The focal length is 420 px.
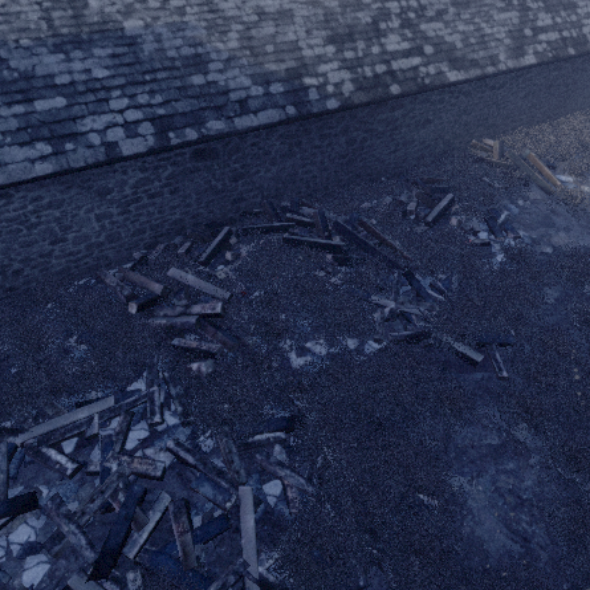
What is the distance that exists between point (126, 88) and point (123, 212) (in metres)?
2.60

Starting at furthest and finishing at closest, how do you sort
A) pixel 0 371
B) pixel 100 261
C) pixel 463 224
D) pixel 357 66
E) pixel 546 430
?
pixel 463 224 > pixel 357 66 > pixel 100 261 > pixel 0 371 > pixel 546 430

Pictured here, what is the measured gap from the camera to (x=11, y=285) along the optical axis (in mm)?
8992

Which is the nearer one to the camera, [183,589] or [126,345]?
[183,589]

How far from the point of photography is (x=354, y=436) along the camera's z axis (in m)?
6.95

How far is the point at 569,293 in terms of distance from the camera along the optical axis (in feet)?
31.1

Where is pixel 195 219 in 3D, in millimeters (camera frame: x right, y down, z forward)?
(-2418, -1899, 10247)

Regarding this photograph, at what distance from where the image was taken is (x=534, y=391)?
288 inches

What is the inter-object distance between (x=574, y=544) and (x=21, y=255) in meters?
10.4

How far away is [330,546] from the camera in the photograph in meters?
5.90

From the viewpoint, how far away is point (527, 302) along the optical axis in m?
9.15

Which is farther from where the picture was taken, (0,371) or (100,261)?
(100,261)

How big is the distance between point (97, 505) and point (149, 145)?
6.28 meters

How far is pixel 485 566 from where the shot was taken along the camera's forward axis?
19.8ft

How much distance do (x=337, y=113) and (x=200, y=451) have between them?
27.0ft

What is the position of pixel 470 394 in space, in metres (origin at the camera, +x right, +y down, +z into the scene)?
(3.13, 1.71, 7.78)

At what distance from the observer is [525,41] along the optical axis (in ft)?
41.7

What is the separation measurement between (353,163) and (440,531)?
29.3ft

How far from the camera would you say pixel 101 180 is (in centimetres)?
848

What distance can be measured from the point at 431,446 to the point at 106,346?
5.99 meters

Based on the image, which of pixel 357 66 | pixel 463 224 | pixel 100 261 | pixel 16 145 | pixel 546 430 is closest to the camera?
pixel 546 430

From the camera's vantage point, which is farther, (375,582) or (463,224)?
(463,224)

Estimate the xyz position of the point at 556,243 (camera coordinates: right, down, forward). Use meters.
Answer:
(6.71, -1.38, 10.67)
